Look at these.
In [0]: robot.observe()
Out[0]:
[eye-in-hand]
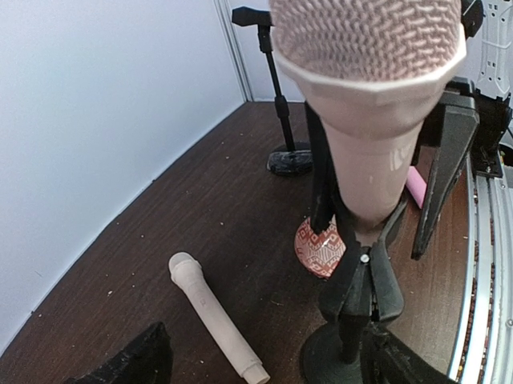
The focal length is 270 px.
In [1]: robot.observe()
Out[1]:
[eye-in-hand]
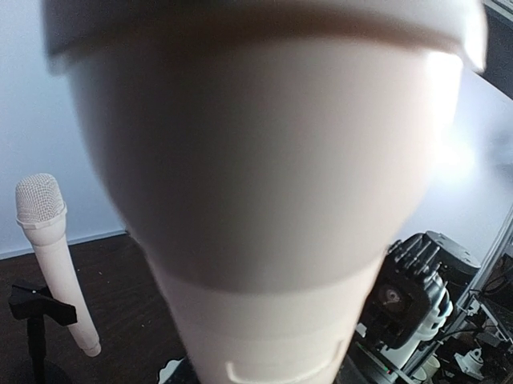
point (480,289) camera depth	21.1 in
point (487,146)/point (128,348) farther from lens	point (487,146)
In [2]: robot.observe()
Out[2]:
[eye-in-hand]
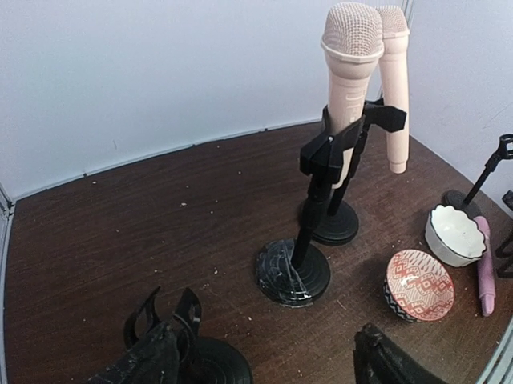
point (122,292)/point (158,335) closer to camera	point (158,335)
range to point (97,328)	11.2 in
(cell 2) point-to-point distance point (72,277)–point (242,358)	11.1 in
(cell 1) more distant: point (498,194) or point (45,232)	point (498,194)
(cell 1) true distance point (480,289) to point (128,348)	31.5 in
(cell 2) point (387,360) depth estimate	2.6 in
